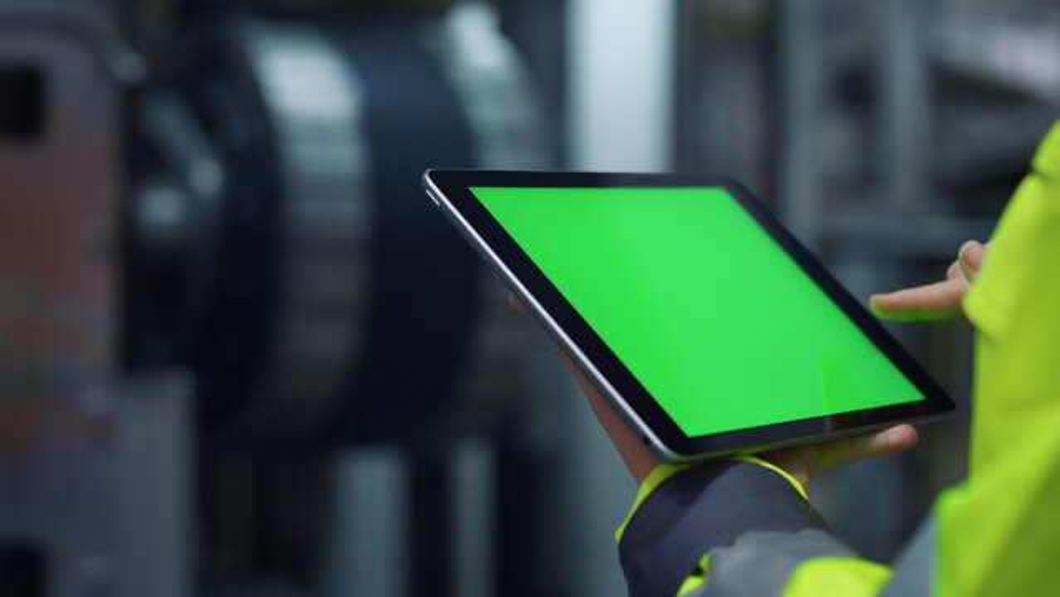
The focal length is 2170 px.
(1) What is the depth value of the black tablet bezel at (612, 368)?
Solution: 101.7 centimeters
